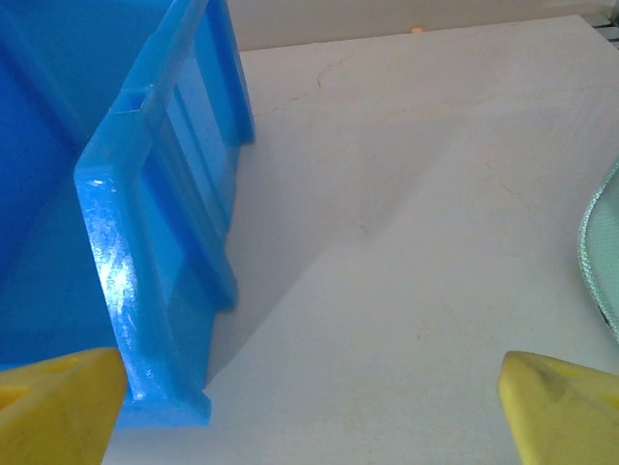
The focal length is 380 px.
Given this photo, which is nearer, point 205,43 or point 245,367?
point 245,367

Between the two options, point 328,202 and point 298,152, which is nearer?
point 328,202

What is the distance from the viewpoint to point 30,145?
0.785ft

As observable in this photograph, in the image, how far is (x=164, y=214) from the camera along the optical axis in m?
0.13

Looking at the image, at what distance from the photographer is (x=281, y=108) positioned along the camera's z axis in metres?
0.30

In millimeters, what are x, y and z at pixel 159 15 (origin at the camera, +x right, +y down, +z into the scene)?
(-96, -140, 244)

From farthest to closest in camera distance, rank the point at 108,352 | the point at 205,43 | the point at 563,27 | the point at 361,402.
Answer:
the point at 563,27 > the point at 205,43 > the point at 361,402 > the point at 108,352

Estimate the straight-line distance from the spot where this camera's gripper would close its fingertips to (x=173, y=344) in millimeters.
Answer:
47

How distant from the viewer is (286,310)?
0.18 metres

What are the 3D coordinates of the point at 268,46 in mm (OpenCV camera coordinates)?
(-44, -207, 421)

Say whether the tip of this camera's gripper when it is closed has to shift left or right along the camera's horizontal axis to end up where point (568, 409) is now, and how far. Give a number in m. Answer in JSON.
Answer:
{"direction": "right", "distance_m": 0.048}

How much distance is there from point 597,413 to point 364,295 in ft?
0.40

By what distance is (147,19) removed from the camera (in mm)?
246

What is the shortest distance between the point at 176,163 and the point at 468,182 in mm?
173

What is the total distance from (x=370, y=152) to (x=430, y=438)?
0.17 m

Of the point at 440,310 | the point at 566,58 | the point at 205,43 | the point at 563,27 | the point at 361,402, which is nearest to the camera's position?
the point at 361,402

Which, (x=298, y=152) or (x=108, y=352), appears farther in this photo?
(x=298, y=152)

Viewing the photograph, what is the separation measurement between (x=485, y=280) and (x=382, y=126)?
137mm

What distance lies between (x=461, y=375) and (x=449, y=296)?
0.122 feet

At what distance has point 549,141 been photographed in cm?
24.2

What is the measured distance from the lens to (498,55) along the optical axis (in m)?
0.32

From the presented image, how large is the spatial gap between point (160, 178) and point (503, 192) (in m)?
0.19

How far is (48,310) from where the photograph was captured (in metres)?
0.20

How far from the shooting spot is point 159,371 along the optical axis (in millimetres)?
109

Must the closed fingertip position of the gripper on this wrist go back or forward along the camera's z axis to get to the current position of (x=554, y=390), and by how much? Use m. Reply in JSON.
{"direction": "back", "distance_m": 0.019}

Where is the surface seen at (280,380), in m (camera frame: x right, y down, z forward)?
(-0.012, 0.063, 0.163)

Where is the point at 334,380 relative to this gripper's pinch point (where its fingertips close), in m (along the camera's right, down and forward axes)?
(0.010, 0.029, 0.067)
